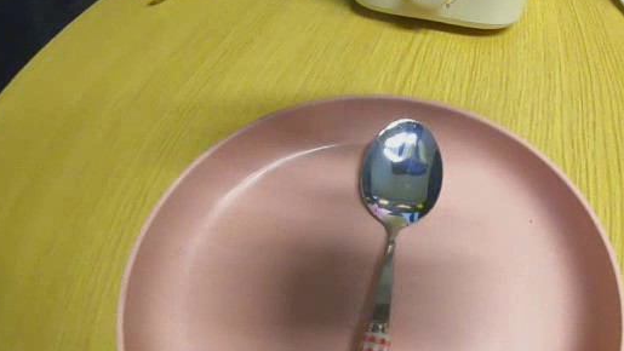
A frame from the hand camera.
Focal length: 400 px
(1) How much distance separates the camera from the point at (347, 147), in mm?
Solution: about 190 mm
(2) Tell me which of the round wooden table @ (63, 137) and the spoon @ (388, 246) is more distant from the lens.
Solution: the round wooden table
(3) What's the distance to the pink plate @ (233, 294) from the camera position, in mm?
Solution: about 158 mm
(4) Compute the depth of the point at (507, 42) in camera coordinates. Use mm.
Solution: about 249 mm
(5) What's the z-distance of the point at (324, 56) from the camera, in mm?
Solution: about 256 mm
(6) depth check: the point at (602, 157) vs the point at (304, 5), which is farther
Solution: the point at (304, 5)
(7) Are the camera and the point at (528, 213) separated by more than 70 mm? Reply YES or NO.
Solution: YES
